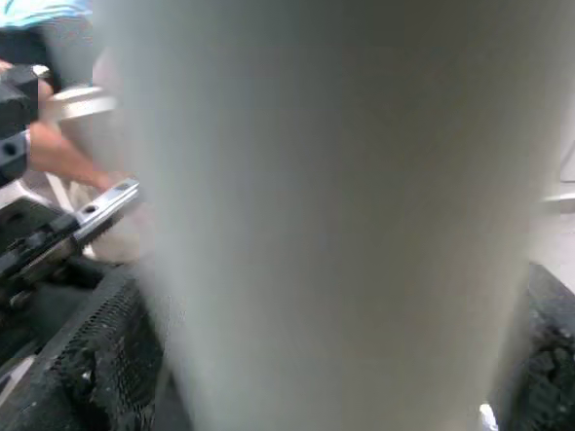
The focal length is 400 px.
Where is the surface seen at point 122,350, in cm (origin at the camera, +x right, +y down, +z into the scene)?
(-2.8, 2.3, 6.5)

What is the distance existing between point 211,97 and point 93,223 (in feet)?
0.450

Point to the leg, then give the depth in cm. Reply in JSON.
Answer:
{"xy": [338, 219], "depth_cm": 4.5}

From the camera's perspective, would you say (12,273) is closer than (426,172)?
No

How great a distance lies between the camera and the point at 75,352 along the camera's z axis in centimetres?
6.0

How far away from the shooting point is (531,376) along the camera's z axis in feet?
0.213

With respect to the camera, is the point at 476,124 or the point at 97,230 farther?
the point at 97,230

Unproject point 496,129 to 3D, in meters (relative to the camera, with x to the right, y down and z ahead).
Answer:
(0.022, -0.009, 0.041)

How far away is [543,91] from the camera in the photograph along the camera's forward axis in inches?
1.63

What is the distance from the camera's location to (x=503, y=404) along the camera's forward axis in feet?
0.228

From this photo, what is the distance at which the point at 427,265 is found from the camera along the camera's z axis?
0.048 metres

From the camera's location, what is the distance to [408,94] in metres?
0.039

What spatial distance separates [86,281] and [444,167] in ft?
0.479

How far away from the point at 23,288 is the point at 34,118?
5.9cm

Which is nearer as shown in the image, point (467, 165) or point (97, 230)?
point (467, 165)

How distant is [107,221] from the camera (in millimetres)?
163

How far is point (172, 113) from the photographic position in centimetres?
4.3

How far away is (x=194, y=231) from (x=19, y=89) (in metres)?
0.122
